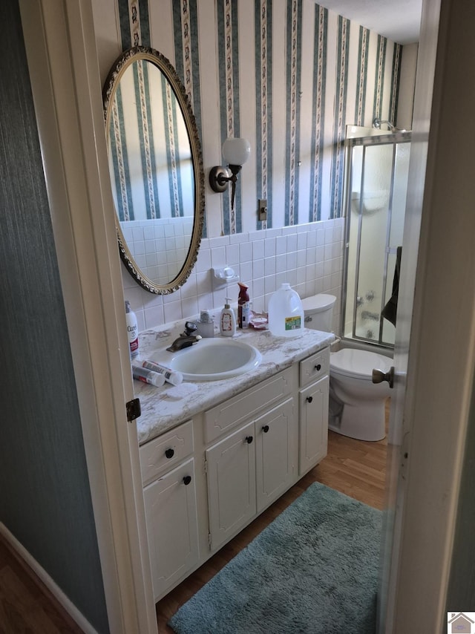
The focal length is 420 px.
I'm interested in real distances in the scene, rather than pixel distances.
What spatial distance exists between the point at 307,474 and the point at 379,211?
75.3 inches

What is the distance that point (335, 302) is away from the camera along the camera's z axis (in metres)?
3.26

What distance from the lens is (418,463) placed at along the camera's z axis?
0.53 meters

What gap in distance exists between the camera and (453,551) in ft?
1.68

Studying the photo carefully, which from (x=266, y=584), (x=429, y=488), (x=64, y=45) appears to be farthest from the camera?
(x=266, y=584)

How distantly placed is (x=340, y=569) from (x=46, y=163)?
1734 mm

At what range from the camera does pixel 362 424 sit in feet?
8.38

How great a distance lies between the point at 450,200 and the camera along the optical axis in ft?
1.45

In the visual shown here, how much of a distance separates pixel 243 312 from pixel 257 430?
2.08 ft

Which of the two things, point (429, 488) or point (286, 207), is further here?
point (286, 207)

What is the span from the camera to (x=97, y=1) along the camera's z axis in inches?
60.4

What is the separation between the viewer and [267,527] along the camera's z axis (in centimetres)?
189

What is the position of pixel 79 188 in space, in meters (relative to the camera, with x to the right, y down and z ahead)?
(-0.33, -0.27, 0.88)

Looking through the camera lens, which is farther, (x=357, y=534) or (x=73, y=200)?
(x=357, y=534)

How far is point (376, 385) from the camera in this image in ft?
7.76

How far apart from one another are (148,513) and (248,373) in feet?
1.94

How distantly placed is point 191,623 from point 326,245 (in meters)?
2.32

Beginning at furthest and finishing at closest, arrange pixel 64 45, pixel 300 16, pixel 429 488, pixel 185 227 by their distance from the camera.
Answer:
pixel 300 16
pixel 185 227
pixel 64 45
pixel 429 488

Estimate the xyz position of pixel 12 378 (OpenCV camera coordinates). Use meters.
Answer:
(-0.74, 0.20, 1.40)

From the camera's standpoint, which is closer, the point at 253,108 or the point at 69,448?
the point at 69,448

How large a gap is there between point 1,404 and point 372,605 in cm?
153

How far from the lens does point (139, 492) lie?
1180mm

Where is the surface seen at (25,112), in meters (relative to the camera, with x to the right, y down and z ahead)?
(-0.46, -0.44, 0.92)
